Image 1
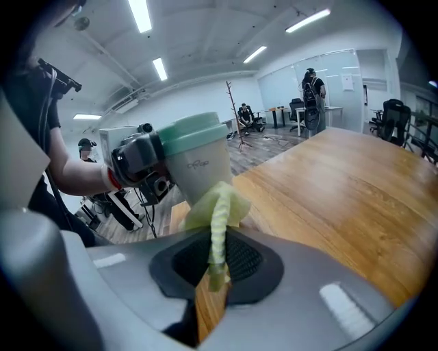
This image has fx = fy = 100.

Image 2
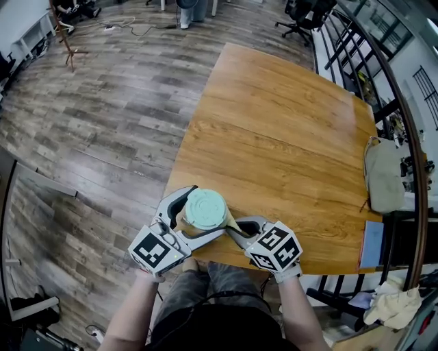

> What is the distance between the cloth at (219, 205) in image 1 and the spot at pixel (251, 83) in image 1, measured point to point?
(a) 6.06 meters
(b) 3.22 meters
(a)
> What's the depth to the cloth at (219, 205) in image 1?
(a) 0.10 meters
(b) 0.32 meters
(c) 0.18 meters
(a)
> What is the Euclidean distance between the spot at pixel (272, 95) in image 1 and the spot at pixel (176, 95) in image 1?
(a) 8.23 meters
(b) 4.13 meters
(b)
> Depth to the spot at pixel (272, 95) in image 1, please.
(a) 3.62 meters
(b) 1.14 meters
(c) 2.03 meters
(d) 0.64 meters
(a)
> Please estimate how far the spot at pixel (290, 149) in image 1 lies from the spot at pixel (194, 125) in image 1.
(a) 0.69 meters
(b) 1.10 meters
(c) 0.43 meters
(c)
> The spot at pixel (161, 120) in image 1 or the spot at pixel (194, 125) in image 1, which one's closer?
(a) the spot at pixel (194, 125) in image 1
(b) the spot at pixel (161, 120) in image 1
(a)
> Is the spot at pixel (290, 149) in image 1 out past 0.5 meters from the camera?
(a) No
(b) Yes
(a)
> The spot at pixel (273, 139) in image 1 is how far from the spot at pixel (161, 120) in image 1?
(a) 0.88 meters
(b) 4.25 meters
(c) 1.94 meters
(b)
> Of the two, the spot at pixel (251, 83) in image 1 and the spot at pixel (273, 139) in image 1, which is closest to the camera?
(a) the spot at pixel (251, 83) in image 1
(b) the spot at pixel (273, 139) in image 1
(b)
